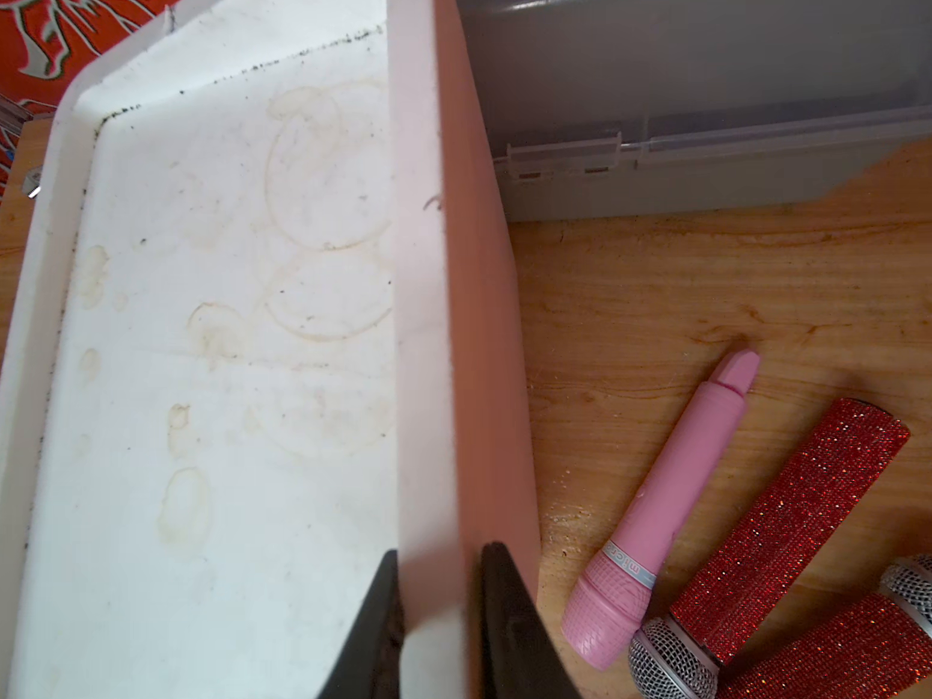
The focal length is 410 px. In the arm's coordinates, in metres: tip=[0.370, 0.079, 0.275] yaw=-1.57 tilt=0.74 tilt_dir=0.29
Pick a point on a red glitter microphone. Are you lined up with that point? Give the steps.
Red glitter microphone: pixel (908, 636)
Going straight down, the gripper lands at: (451, 568)
Error right in the image: about 0.218 m
Error up in the image: about -0.072 m
Image right, in the arm's axes = (cos(yaw), sin(yaw)) = (cos(-1.57), sin(-1.57)) = (0.001, -1.000)
Image up, in the arm's axes = (-sin(yaw), cos(yaw)) = (1.000, 0.001)
Move = error right * image right + error up * image up = 0.218 * (0.001, -1.000) + (-0.072) * (1.000, 0.001) = (-0.072, -0.218) m
Target = tip + move = (0.370, 0.079) + (-0.072, -0.218) = (0.298, -0.139) m
Length of the move = sqrt((-0.072)^2 + (-0.218)^2) = 0.230 m
Lined up (within 0.02 m)? 0.230 >= 0.02, so no
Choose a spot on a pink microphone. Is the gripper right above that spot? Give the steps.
Pink microphone: pixel (607, 606)
Going straight down, the gripper lands at: (451, 568)
Error right in the image: about 0.053 m
Error up in the image: about -0.071 m
Image right, in the arm's axes = (cos(yaw), sin(yaw)) = (cos(-1.57), sin(-1.57)) = (0.001, -1.000)
Image up, in the arm's axes = (-sin(yaw), cos(yaw)) = (1.000, 0.001)
Move = error right * image right + error up * image up = 0.053 * (0.001, -1.000) + (-0.071) * (1.000, 0.001) = (-0.071, -0.053) m
Target = tip + move = (0.370, 0.079) + (-0.071, -0.053) = (0.299, 0.026) m
Length of the move = sqrt((-0.071)^2 + (-0.053)^2) = 0.089 m
Lined up (within 0.02 m)? 0.089 >= 0.02, so no
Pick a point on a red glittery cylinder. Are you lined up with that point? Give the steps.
Red glittery cylinder: pixel (855, 440)
Going straight down, the gripper lands at: (451, 568)
Error right in the image: about 0.210 m
Error up in the image: about 0.031 m
Image right, in the arm's axes = (cos(yaw), sin(yaw)) = (cos(-1.57), sin(-1.57)) = (0.001, -1.000)
Image up, in the arm's axes = (-sin(yaw), cos(yaw)) = (1.000, 0.001)
Move = error right * image right + error up * image up = 0.210 * (0.001, -1.000) + 0.031 * (1.000, 0.001) = (0.031, -0.210) m
Target = tip + move = (0.370, 0.079) + (0.031, -0.210) = (0.401, -0.131) m
Length of the move = sqrt(0.031^2 + (-0.210)^2) = 0.212 m
Lined up (within 0.02 m)? 0.212 >= 0.02, so no
